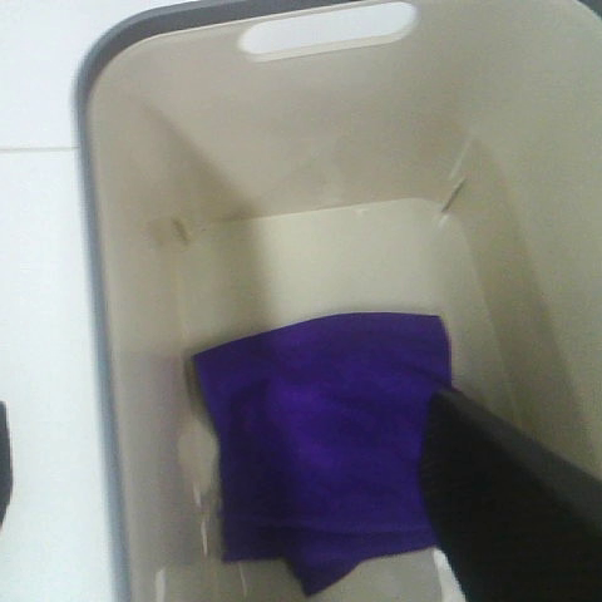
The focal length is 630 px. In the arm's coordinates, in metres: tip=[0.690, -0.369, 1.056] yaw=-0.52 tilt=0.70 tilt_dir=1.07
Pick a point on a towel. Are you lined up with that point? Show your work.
Towel: pixel (317, 401)
Going straight down, the gripper lands at: (206, 480)
Gap right in the picture ~ 0.071 m
Gap up in the picture ~ 0.047 m
Picture right, in the arm's axes = (cos(yaw), sin(yaw)) = (cos(-0.52), sin(-0.52)) = (0.868, -0.497)
Picture up, in the arm's axes = (-sin(yaw), cos(yaw)) = (0.497, 0.868)
Move = gap right * picture right + gap up * picture up = 0.071 * (0.868, -0.497) + 0.047 * (0.497, 0.868) = (0.085, 0.006) m
Target = tip + move = (0.690, -0.369) + (0.085, 0.006) = (0.775, -0.363) m
Distance to move = sqrt(0.085**2 + 0.006**2) = 0.085 m
Lined up (within 0.02 m)? 0.085 >= 0.02, so no
